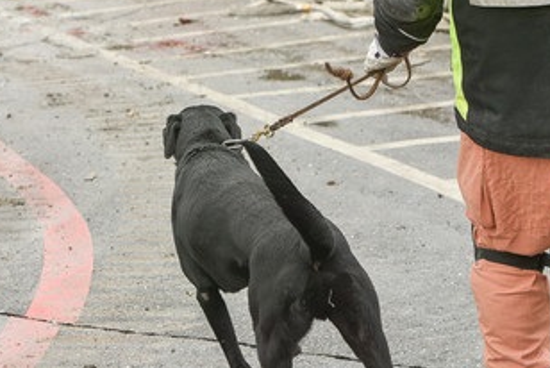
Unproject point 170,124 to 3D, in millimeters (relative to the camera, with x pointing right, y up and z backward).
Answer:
(-363, 208, -4823)

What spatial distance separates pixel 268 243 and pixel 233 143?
28.7 inches

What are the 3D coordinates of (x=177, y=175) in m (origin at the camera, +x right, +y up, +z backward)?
(-0.32, 0.03, -4.57)

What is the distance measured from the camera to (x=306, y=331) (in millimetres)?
3767

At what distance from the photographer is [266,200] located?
408 cm

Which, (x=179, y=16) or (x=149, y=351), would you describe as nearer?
(x=149, y=351)

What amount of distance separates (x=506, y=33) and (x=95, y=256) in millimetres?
3137

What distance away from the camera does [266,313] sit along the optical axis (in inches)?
146

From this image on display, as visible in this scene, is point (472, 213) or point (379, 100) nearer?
point (472, 213)

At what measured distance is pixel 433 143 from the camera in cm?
800

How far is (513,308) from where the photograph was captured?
12.4ft

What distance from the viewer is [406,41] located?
3.80 metres

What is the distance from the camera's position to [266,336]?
3738mm

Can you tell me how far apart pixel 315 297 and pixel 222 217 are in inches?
19.7

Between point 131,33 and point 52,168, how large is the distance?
4636 millimetres

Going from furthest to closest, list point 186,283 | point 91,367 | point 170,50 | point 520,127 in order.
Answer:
point 170,50, point 186,283, point 91,367, point 520,127

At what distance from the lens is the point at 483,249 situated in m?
3.82

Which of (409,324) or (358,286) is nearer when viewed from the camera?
(358,286)

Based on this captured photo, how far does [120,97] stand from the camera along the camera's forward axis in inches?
377

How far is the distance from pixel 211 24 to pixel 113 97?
3106 mm

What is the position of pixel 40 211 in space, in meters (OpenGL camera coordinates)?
(-1.18, -0.14, -6.94)

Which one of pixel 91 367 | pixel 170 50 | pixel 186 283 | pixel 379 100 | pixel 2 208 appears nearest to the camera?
pixel 91 367

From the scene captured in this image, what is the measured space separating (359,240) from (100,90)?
4006mm
